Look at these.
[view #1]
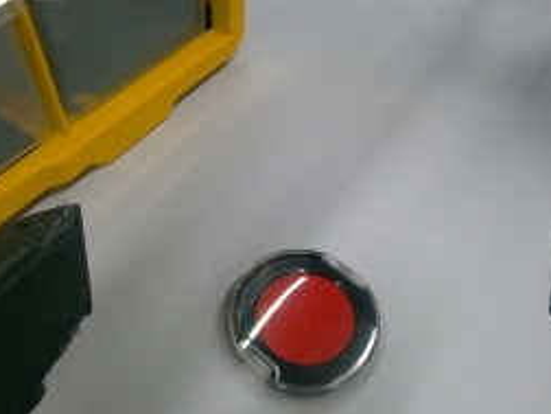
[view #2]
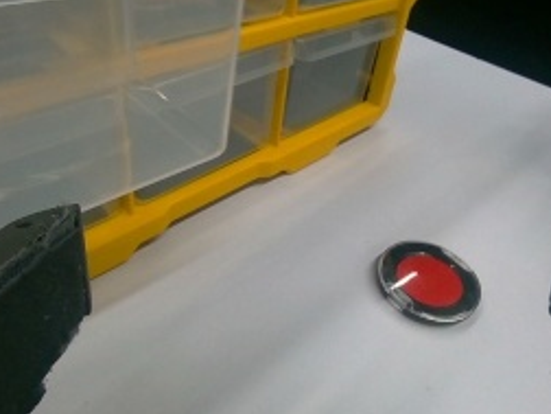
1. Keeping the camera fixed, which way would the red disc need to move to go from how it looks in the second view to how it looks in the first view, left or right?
Left.
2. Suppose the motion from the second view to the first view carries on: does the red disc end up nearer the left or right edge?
Left.
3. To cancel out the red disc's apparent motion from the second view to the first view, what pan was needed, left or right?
Left.
